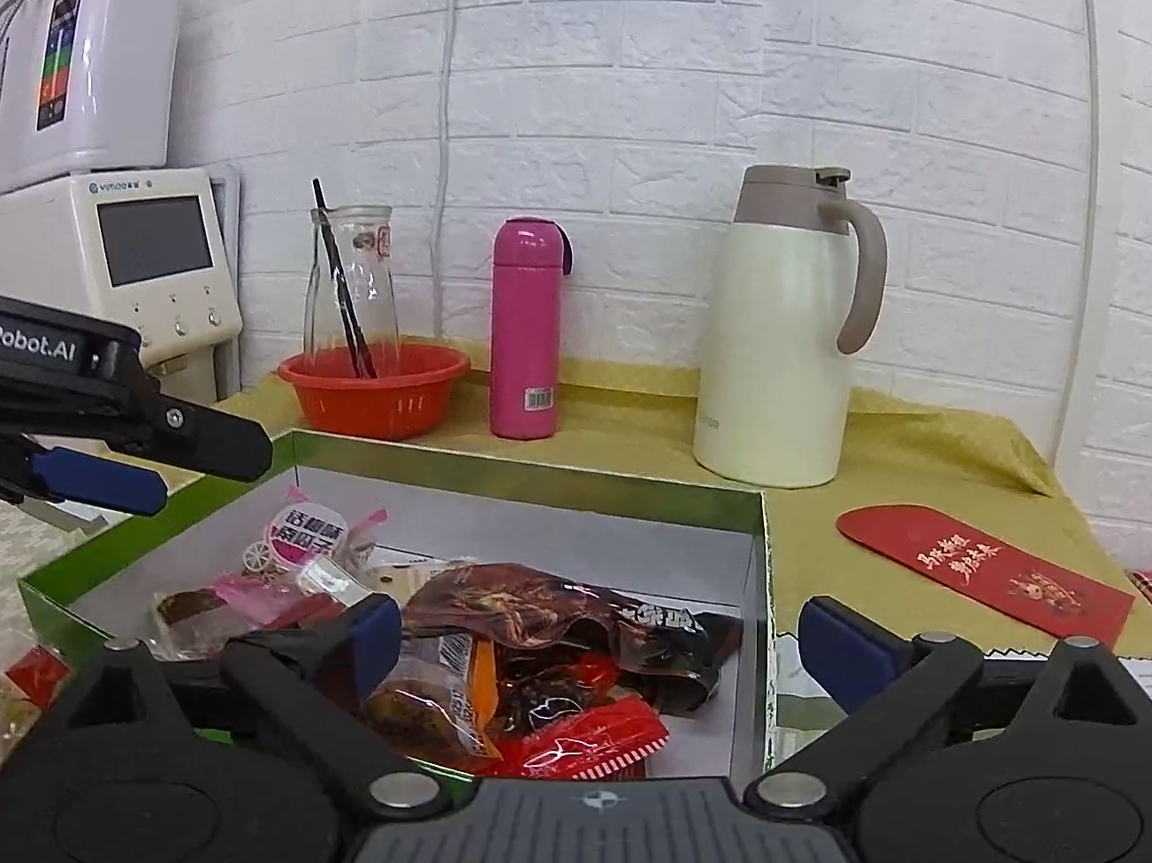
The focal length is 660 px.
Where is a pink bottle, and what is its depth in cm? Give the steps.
Position in the image: (529, 252)
Edges: (523, 439), (534, 217)
Size in pixels = sqrt((534 - 523)**2 + (439 - 217)**2) = 222 px
Real size ~ 19.8 cm
Depth = focal length * real size / size in pixels = 660 * 19.8 / 222 = 58.9 cm
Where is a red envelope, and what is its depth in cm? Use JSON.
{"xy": [946, 550], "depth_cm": 40.2}
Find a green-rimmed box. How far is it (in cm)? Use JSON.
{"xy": [676, 542], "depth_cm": 33.1}
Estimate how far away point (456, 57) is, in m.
0.59
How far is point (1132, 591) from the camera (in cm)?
34.1
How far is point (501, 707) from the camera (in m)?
0.21
